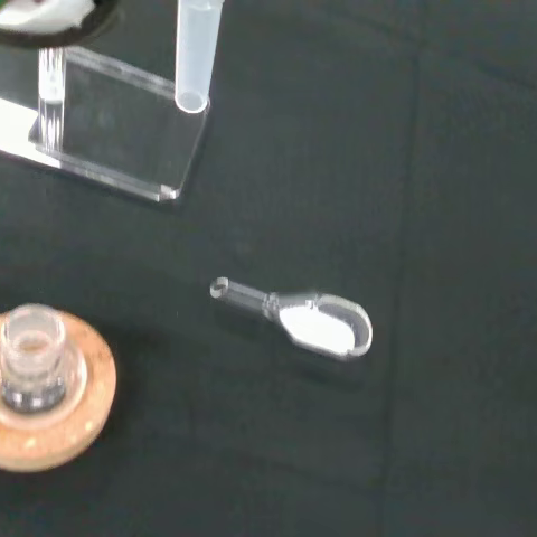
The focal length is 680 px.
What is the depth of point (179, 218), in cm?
45.3
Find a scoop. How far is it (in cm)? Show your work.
Pixel: (322, 323)
Edges: (212, 284), (370, 339)
Apparent size = √((370 − 212)² + (339 − 284)²) = 167 px
Actual size ≈ 10.7 cm
Depth = focal length × actual size / apparent size = 680 × 10.7 / 167 = 43.6 cm
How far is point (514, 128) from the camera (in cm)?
61.1
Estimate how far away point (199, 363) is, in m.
0.409
